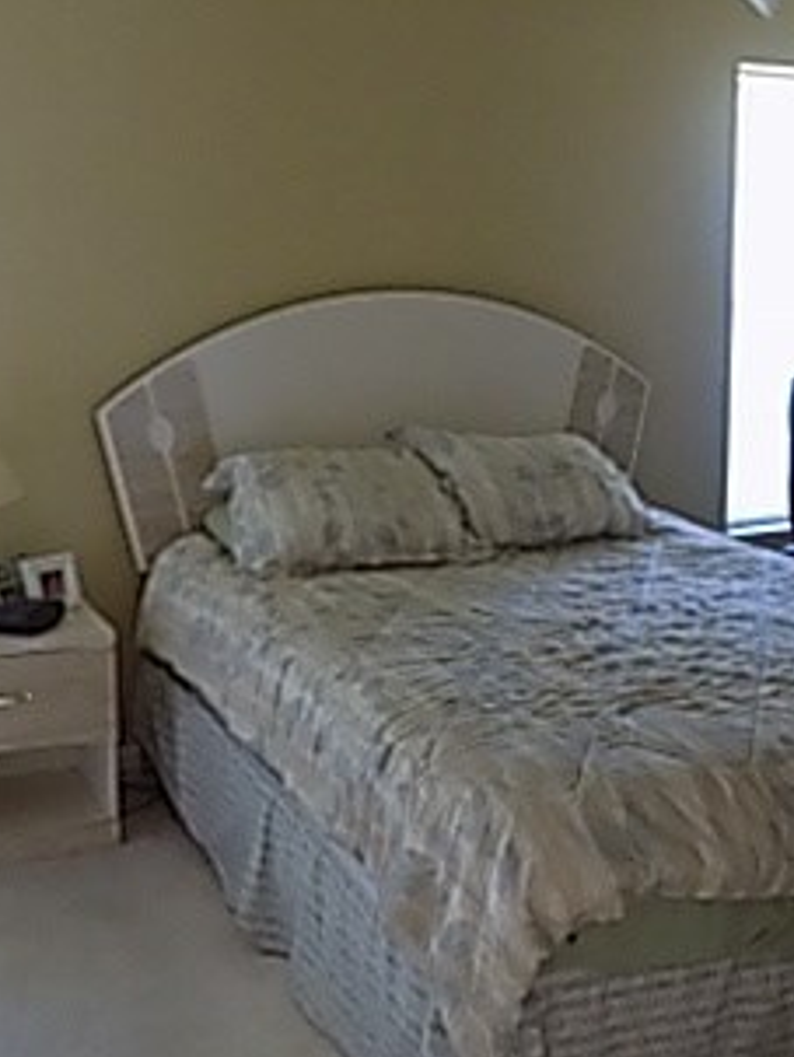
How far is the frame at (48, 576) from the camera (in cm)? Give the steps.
Edges: (16, 578), (81, 578)
Actual size ≈ 16.8 cm
Size in the image = 81 − 16 = 65 px
Focal length ≈ 1490 px
Distance = focal length × actual size / size in the image = 1490 × 16.8 / 65 = 385.1 cm
